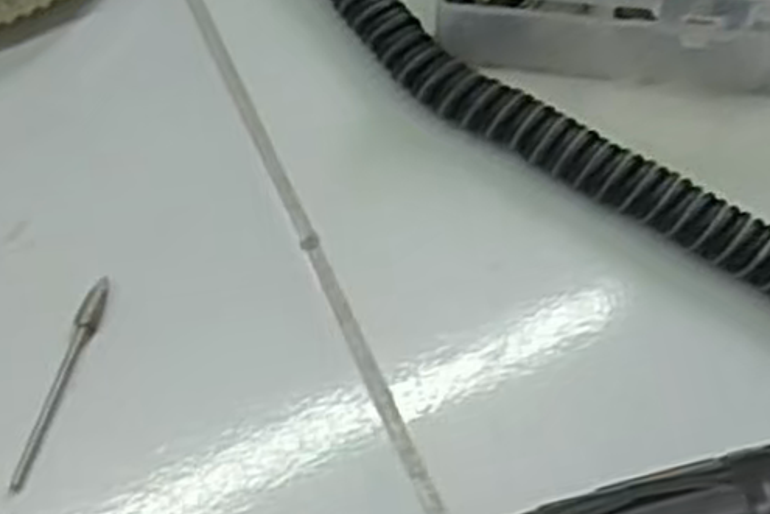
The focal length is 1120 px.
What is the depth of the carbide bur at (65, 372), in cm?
23.5
